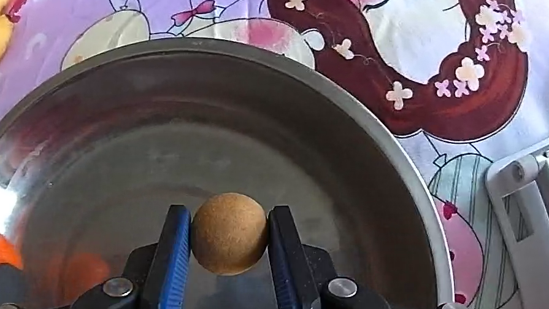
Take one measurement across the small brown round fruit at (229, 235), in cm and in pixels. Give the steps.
Actual size ≈ 2.6 cm
Edges: (229, 192), (229, 275)
Apparent size = 275 − 192 = 83 px
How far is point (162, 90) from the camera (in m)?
0.179
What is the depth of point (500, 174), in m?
0.141
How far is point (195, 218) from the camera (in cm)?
11.4
